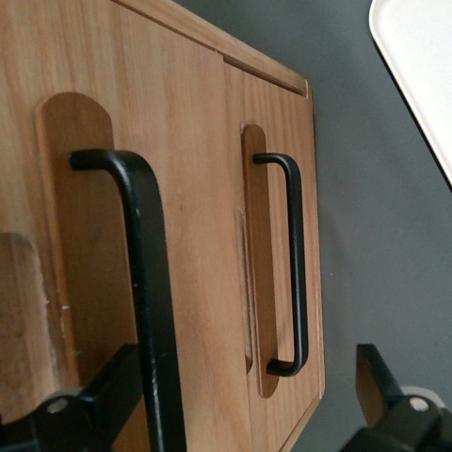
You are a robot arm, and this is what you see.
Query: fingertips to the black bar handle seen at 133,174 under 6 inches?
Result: Yes.
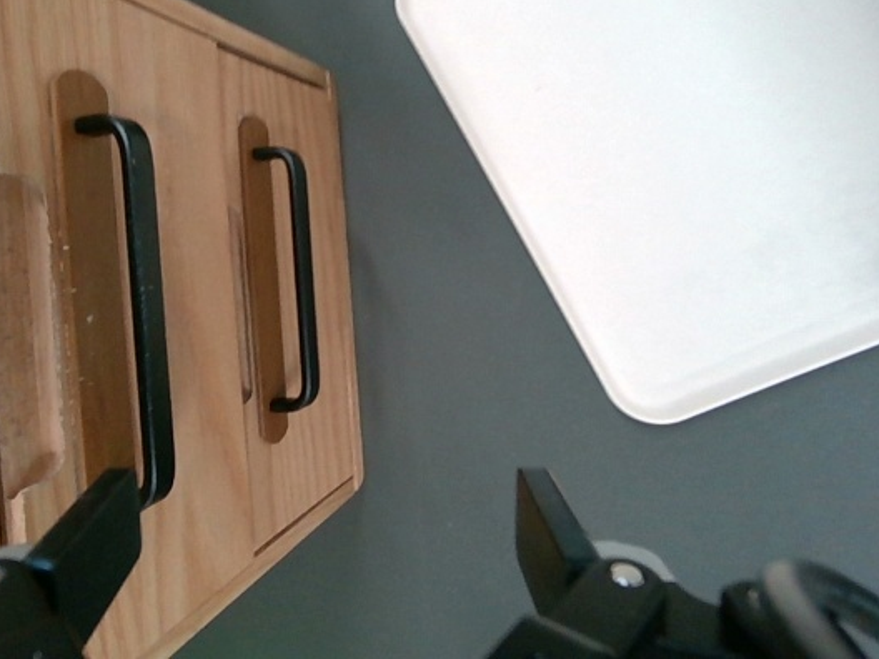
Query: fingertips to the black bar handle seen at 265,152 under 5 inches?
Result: No.
